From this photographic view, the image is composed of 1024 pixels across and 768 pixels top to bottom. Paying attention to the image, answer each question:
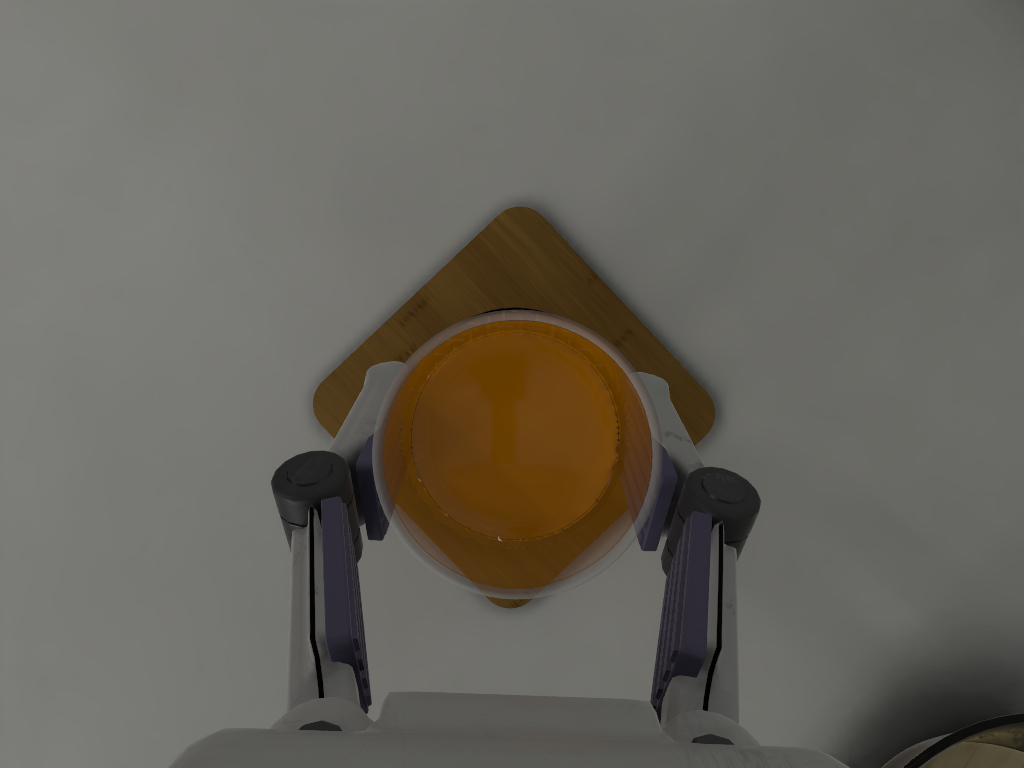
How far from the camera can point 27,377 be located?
0.741 feet

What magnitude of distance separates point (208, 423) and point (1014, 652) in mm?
399

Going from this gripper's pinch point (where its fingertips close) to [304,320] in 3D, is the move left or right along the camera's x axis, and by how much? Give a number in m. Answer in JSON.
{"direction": "left", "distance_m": 0.098}

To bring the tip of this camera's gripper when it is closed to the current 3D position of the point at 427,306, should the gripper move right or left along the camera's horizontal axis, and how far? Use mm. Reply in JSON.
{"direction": "left", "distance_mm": 40}

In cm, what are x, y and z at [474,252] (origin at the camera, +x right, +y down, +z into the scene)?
(-1.7, -6.0, 22.3)

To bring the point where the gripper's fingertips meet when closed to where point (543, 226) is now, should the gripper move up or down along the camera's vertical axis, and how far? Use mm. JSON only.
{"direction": "up", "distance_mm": 84}

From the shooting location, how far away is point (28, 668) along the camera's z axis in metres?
0.228

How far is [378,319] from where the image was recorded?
0.228 m

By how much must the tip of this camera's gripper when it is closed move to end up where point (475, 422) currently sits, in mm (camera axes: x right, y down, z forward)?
(-11, -1, -5)

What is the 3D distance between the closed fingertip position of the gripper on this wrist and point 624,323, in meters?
0.109

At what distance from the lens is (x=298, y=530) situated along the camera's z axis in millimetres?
95

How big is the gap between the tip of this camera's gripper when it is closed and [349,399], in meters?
0.115

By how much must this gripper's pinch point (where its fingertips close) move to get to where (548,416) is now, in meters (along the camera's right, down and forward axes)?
(0.009, -0.003, -0.005)

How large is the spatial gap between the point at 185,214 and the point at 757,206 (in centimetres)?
26.7

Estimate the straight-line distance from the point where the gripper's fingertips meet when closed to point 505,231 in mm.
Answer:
119

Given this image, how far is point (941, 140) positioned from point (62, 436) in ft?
1.427

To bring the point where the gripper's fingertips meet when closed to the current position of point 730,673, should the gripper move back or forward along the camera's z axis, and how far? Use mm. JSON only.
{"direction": "back", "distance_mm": 60}

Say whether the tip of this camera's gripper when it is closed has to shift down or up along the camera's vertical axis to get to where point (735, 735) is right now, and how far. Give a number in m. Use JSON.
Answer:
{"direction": "down", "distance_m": 0.033}

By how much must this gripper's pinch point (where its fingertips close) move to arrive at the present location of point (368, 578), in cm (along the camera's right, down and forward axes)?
(-6.9, 8.0, 9.4)

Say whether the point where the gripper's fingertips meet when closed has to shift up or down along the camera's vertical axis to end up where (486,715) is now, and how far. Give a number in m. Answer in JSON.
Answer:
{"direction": "down", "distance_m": 0.026}
